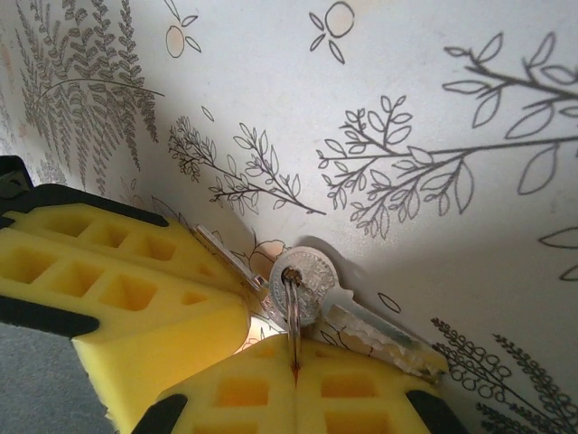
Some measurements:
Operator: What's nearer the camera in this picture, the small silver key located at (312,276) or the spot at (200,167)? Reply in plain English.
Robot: The small silver key located at (312,276) is in front.
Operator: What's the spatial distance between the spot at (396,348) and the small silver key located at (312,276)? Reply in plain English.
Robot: Around 23 millimetres.
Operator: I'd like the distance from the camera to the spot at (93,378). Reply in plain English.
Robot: Maybe 72 millimetres.
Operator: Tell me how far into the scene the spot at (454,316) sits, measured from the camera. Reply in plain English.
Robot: Looks like 61 millimetres.
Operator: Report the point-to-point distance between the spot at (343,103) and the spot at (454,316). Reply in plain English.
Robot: About 42 millimetres apart.
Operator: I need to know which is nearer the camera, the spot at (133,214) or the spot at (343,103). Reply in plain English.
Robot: the spot at (343,103)
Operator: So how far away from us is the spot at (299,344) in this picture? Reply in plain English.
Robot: 79 millimetres, roughly.
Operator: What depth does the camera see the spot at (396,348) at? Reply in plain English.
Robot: Roughly 71 millimetres.
